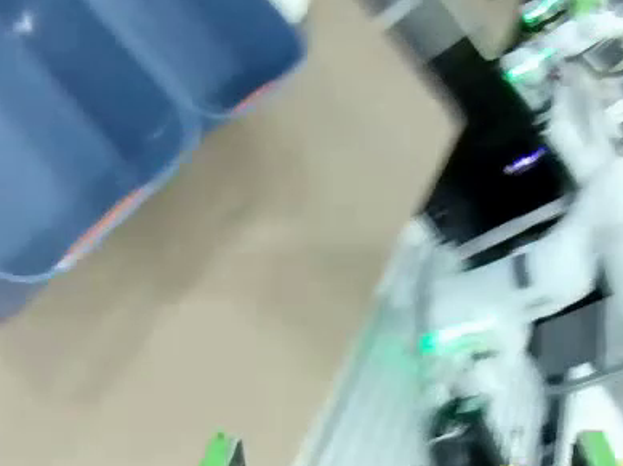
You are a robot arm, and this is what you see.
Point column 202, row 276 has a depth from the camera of 47.8 centimeters.
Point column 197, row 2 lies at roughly 56.6 centimeters from the camera.
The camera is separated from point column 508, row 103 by 166.0 centimeters.
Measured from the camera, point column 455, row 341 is 86.7 centimeters away.
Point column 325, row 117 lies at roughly 68.6 centimeters from the camera.
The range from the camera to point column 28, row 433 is 32.8 centimeters.
